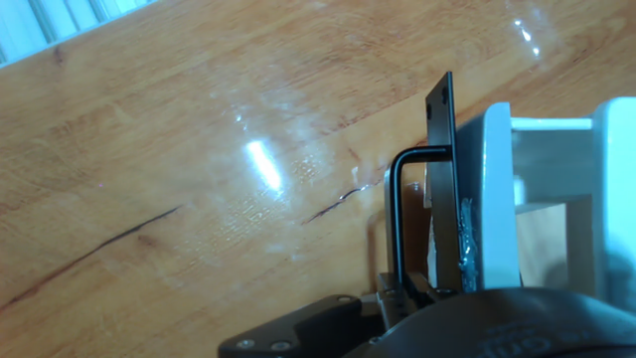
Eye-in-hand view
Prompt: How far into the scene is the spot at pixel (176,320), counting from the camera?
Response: It's 35.9 cm away.

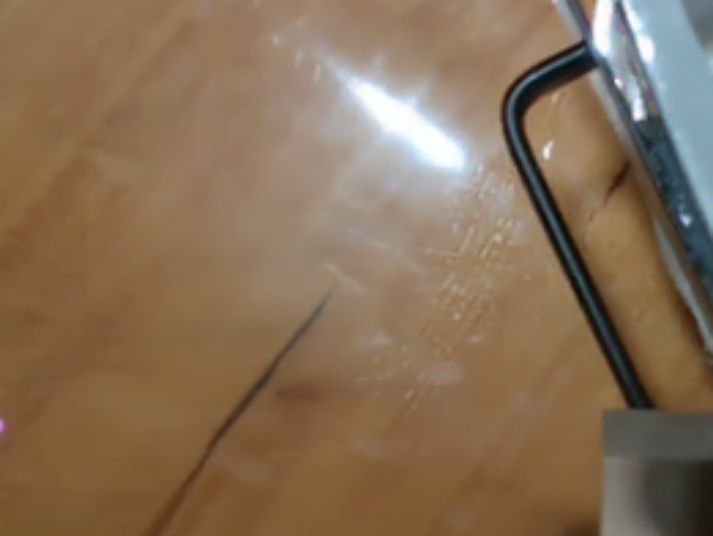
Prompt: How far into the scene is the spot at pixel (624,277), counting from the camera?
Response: It's 44.6 cm away.

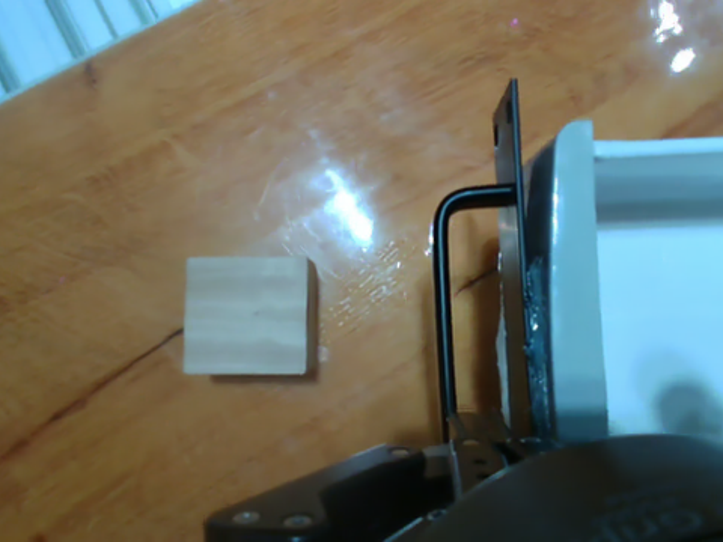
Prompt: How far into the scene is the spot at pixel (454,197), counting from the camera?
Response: It's 23.5 cm away.

